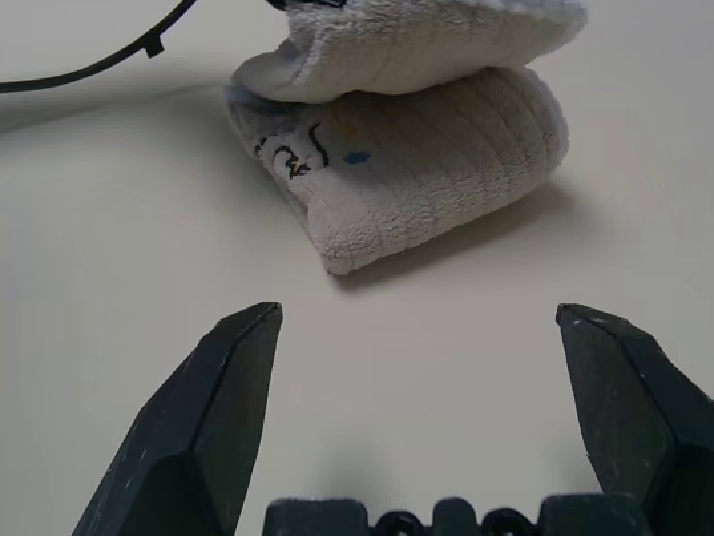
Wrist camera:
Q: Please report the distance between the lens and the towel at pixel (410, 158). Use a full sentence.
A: The camera is separated from the towel at pixel (410, 158) by 0.246 m.
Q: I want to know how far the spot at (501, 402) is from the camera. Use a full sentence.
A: In camera coordinates, the spot at (501, 402) has a depth of 0.187 m.
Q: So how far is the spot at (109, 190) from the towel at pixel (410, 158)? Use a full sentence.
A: From the spot at (109, 190) to the towel at pixel (410, 158) it is 0.155 m.
